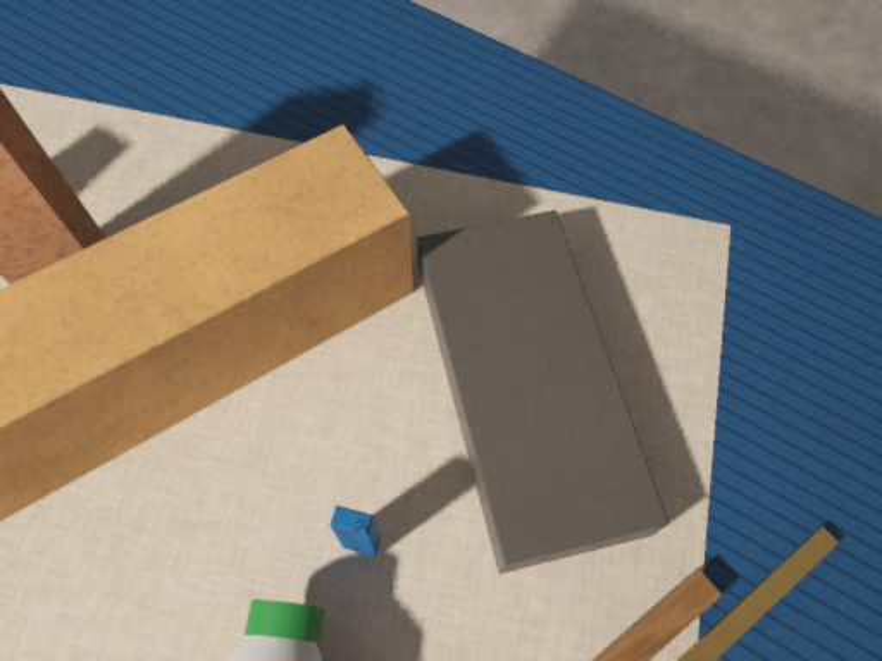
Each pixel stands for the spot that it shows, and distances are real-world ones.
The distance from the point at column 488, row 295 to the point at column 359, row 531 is 5 inches.
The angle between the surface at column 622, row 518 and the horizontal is 0°.
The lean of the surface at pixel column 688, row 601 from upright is 90°.
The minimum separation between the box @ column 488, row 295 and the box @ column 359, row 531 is 2 inches.
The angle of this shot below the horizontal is 65°.
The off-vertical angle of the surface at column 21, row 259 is 0°.
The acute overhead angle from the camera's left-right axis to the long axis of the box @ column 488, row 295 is 76°.
